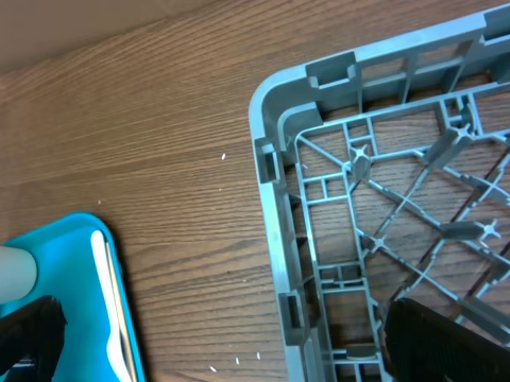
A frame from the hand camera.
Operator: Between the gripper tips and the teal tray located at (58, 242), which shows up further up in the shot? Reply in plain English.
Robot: In the shot, the teal tray located at (58, 242) appears further up.
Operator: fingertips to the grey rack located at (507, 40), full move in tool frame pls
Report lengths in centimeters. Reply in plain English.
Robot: In the end effector's own frame, reaching the grey rack located at (507, 40) takes a move of 15.6 cm right, 6.7 cm up and 13.6 cm forward.
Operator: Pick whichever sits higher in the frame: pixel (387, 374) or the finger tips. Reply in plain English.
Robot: The finger tips are higher in the frame.
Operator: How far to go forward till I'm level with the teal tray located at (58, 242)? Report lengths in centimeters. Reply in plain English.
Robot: The approach depth from the fingertips to the teal tray located at (58, 242) is about 26.1 cm.
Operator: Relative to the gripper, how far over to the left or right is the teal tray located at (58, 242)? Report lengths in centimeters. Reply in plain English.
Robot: Lining my fingers up with the teal tray located at (58, 242) takes a sideways move of 19.2 cm left.
